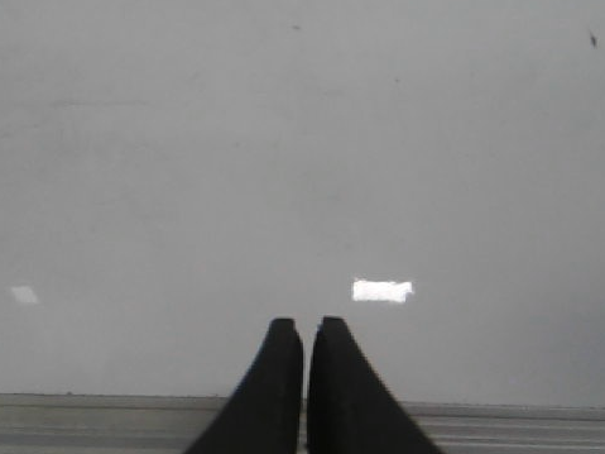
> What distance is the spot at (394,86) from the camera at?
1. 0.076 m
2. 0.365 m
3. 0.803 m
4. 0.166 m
4.
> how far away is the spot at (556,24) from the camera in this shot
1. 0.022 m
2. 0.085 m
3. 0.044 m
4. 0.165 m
4.
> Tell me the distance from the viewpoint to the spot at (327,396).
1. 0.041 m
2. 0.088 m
2.
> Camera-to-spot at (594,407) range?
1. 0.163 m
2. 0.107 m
1.
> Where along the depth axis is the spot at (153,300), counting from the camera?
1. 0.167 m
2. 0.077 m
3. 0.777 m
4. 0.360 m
1.
